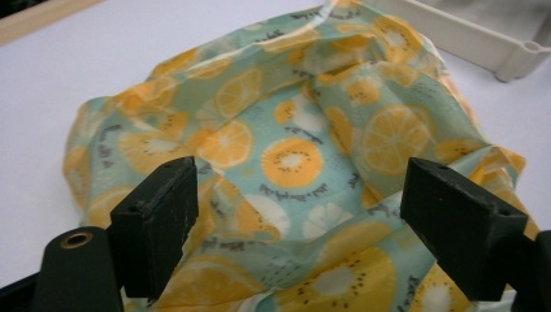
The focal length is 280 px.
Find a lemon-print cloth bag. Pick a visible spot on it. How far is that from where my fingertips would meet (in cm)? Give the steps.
Where the fingertips would meet: pixel (299, 174), depth ≈ 11.4 cm
Lemon-print cloth bag: pixel (303, 103), depth ≈ 25.2 cm
Ahead = object depth − fingertip depth = 25.2 − 11.4 = 13.8 cm
Right of the fingertips ≈ 1.5 cm
Down from the fingertips ≈ -5.5 cm
Distance = √(ahead² + right² + down²) = √(13.8² + 1.5² + (-5.5)²) = 14.9 cm
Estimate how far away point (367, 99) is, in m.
0.204
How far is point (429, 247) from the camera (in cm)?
8.2
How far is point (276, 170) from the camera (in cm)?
21.8
